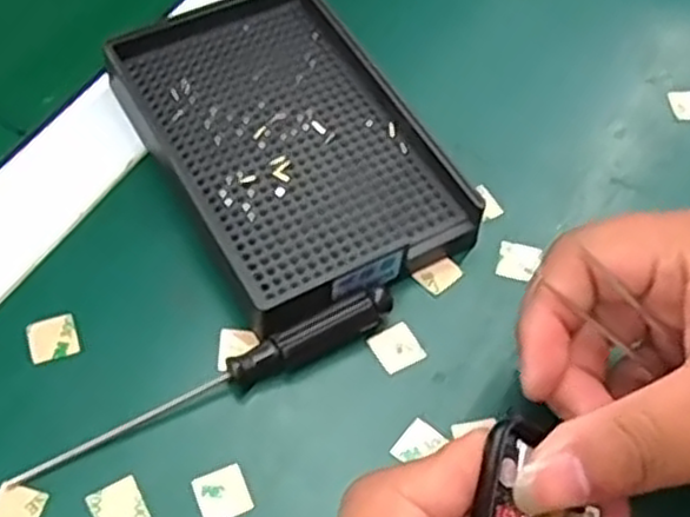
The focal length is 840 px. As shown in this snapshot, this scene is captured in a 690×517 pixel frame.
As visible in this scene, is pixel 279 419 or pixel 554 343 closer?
pixel 554 343

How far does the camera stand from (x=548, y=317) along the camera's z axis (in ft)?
0.795

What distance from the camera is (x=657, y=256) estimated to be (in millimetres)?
235

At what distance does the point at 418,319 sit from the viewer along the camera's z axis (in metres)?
0.296

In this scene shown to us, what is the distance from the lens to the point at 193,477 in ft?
0.856

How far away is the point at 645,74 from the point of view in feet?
1.214

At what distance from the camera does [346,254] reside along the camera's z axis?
293 mm

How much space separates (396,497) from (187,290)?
0.129 metres

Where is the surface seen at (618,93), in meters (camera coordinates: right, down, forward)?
(0.117, -0.071, 0.366)

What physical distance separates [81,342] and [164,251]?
44 mm

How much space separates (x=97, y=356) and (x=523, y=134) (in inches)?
7.40

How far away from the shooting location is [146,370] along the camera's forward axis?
279mm

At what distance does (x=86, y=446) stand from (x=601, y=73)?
26.2 centimetres

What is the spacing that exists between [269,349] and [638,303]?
4.49 inches

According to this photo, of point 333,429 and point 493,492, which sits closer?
point 493,492

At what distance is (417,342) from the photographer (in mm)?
291

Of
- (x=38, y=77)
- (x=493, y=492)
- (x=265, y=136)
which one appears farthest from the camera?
(x=38, y=77)

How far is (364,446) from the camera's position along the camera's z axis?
270 millimetres

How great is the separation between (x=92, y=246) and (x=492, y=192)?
152 millimetres

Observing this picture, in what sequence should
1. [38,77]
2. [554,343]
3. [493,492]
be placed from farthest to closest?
1. [38,77]
2. [554,343]
3. [493,492]

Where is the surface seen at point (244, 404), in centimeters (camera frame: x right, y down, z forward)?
(-3.3, 4.8, 27.6)

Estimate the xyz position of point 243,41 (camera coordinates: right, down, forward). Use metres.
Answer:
(-0.042, -0.088, 0.347)

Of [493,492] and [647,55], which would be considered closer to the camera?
[493,492]
